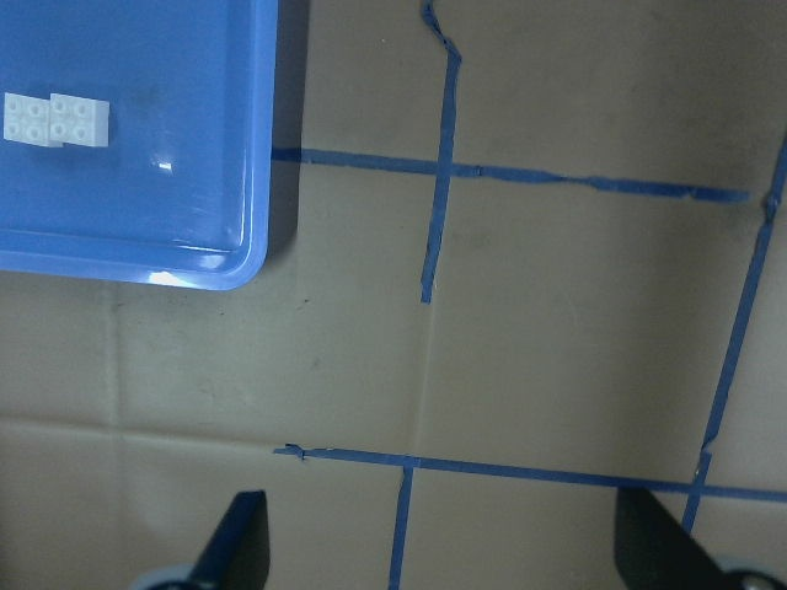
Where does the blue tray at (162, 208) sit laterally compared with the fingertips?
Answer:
Left 188 mm.
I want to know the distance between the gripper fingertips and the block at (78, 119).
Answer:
About 377 mm.
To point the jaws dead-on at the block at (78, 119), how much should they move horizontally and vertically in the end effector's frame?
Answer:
Left 234 mm, then up 158 mm.
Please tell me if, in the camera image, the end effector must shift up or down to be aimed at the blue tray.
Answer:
Up.
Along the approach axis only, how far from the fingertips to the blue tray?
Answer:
About 277 mm.
